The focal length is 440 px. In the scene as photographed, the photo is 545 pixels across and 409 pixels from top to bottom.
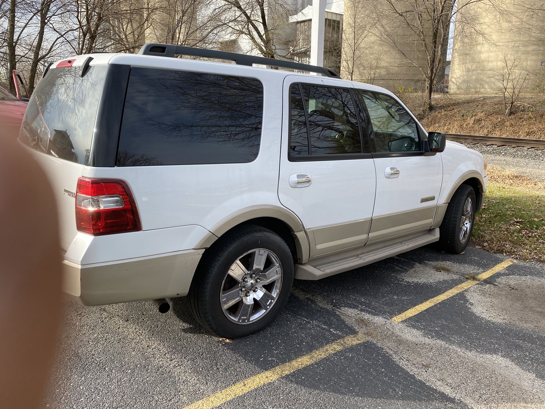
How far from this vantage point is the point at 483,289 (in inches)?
176

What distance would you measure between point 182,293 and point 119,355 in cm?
65

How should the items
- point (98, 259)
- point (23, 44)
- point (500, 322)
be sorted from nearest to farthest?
point (98, 259) → point (500, 322) → point (23, 44)

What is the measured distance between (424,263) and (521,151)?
456 inches

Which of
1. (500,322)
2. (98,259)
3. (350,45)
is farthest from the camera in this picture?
(350,45)

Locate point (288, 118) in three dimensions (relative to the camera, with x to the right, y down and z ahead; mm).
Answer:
(126, -670, 3457)

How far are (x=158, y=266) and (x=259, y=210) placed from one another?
82cm

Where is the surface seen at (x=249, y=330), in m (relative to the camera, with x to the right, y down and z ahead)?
(-0.17, 0.96, 3.36)

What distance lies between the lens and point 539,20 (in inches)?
953

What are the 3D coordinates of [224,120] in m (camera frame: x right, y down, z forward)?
(-0.34, -0.59, 3.08)

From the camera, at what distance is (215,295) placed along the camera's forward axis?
3093 mm

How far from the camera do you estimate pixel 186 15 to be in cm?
1661

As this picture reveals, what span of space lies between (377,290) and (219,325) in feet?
5.99

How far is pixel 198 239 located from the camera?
2.93 meters

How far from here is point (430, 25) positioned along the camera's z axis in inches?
910

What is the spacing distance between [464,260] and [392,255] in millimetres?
1468

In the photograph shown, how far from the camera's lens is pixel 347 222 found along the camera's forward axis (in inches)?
154

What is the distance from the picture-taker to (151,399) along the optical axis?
2.66m

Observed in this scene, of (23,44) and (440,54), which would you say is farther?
(440,54)

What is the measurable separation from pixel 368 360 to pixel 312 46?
10.2 m

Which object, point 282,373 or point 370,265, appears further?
point 370,265

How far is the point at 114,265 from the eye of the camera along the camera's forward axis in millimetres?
2650

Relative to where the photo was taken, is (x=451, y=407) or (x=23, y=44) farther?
(x=23, y=44)
